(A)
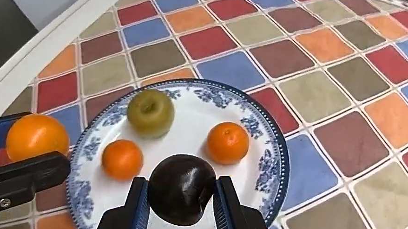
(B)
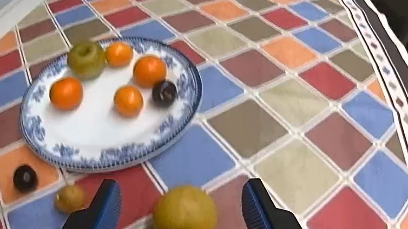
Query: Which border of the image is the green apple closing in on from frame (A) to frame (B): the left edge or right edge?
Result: left edge
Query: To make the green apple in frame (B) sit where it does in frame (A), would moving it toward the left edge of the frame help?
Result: no
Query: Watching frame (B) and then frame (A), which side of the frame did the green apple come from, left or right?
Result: left
